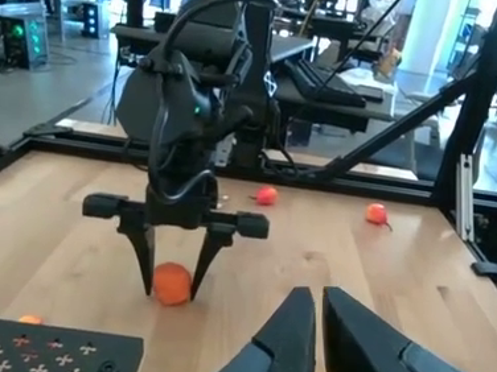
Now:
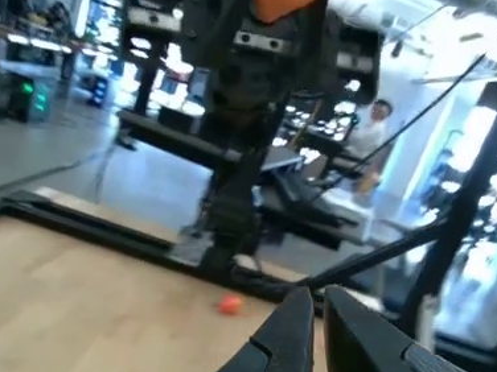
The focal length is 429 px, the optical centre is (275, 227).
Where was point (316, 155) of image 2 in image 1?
[328, 42]
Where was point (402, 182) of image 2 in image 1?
[426, 55]
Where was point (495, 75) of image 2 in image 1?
out of view
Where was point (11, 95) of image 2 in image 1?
[5, 42]
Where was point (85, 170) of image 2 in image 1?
[97, 105]
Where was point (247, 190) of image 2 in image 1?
[260, 83]
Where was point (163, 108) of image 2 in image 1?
[157, 15]
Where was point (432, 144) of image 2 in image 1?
[455, 4]
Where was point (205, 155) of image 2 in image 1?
[211, 56]
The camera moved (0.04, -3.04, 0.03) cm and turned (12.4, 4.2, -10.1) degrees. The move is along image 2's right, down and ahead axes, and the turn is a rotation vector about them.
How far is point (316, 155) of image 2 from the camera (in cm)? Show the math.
In image 1: (328, 42)
Lens distortion: small
Without the rotation = (328, 42) rotated by (-12.4, -4.2, 10.1) degrees = (316, 153)
Parallax in y = 153 - 155 = -2 px, too small to triangulate
Depth by eye ~ 378.4 cm
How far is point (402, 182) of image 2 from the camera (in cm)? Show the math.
In image 1: (426, 55)
Lens distortion: small
Without the rotation = (426, 55) rotated by (-12.4, -4.2, 10.1) degrees = (402, 182)
Parallax in x = 402 - 402 = 0 px, too small to triangulate
Depth by eye ~ 516.9 cm
